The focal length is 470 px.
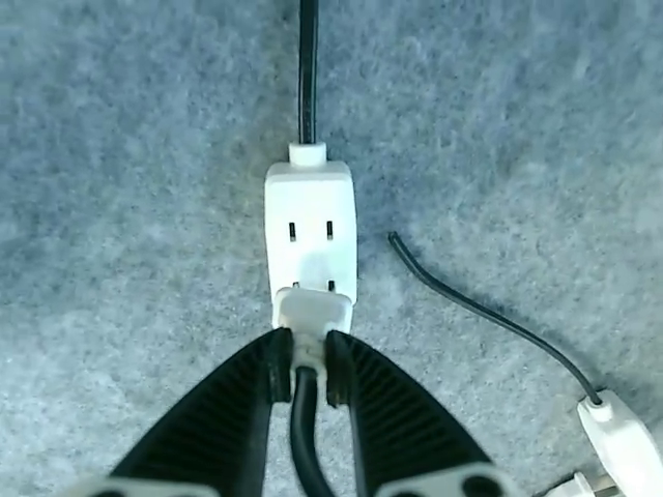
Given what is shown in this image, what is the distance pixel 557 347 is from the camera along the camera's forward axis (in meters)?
0.26

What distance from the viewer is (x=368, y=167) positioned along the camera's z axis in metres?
0.18

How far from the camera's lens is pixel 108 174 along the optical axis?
0.526ft

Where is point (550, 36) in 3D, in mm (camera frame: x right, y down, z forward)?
(85, -79, 180)

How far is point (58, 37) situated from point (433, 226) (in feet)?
0.50

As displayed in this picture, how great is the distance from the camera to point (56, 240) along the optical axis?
166mm

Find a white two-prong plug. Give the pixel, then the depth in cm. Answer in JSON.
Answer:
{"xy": [312, 312], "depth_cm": 13.5}

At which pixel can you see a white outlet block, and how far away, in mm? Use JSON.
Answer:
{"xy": [312, 207], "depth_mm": 159}

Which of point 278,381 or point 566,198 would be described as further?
point 566,198

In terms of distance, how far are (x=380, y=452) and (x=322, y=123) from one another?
4.69 inches

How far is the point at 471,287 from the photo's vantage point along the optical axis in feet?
0.74

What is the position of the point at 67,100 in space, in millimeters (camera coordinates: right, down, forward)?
(-81, -45, 148)

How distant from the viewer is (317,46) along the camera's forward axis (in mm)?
158

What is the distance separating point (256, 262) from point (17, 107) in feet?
0.31

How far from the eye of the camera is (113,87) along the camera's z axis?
150 mm

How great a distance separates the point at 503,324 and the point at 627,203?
0.08 meters

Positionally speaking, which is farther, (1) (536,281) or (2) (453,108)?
(1) (536,281)

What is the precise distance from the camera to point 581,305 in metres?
0.25

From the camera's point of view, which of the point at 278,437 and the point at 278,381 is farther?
the point at 278,437
